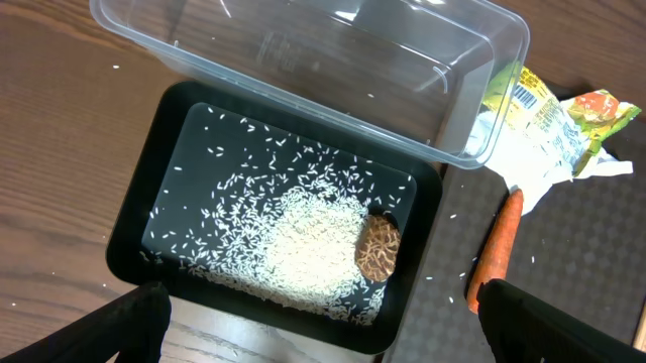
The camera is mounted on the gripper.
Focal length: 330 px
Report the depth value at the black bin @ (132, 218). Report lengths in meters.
0.304 meters
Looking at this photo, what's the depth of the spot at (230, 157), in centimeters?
32.8 centimeters
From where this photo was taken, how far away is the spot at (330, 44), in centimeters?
34.1 centimeters
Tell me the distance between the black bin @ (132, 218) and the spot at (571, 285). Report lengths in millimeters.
463 millimeters
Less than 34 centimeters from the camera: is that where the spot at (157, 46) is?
yes
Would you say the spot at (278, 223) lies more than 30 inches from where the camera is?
no
